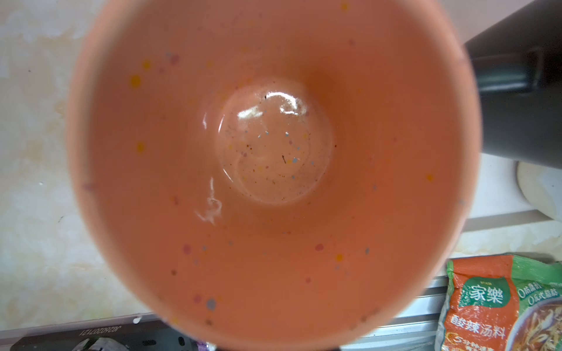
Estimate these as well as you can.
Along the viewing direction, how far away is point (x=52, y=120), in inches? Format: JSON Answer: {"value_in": 6.8}
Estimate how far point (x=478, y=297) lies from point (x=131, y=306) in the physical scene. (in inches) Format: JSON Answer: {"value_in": 13.5}
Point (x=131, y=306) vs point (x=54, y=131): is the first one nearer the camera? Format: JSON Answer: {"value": false}
